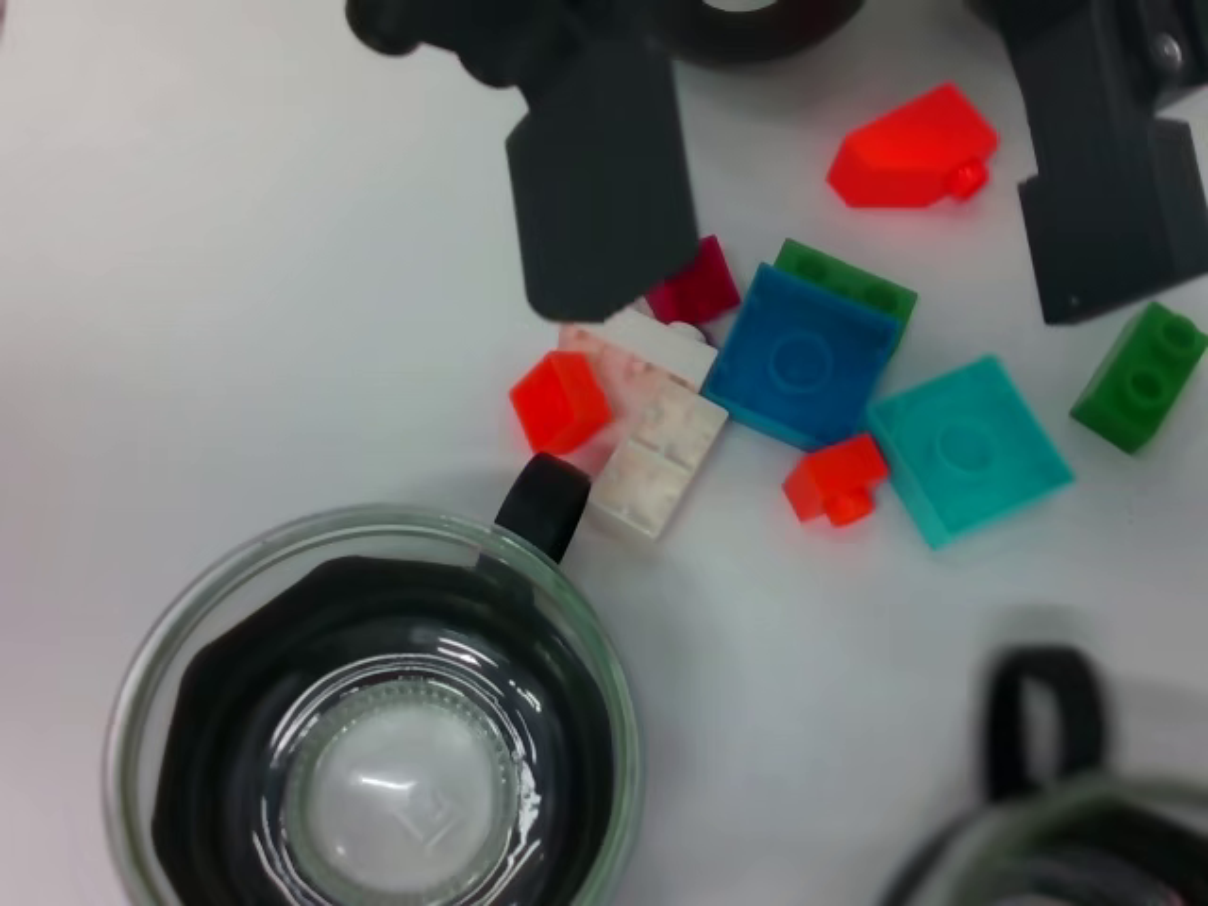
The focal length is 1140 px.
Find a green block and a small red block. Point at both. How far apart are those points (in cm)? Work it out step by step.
Green block: at (799, 259), depth ≈ 24.8 cm
Small red block: at (833, 482), depth ≈ 22.8 cm
Offset across the image ≈ 4.8 cm
Depth offset = 24.8 - 22.8 = 2.0 cm
Total distance = √(offset across the image² + depth offset²) = √(4.8² + 2.0²) = 5.2 cm
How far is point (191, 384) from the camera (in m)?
0.236
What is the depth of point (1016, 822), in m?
0.219
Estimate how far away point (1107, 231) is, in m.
0.154
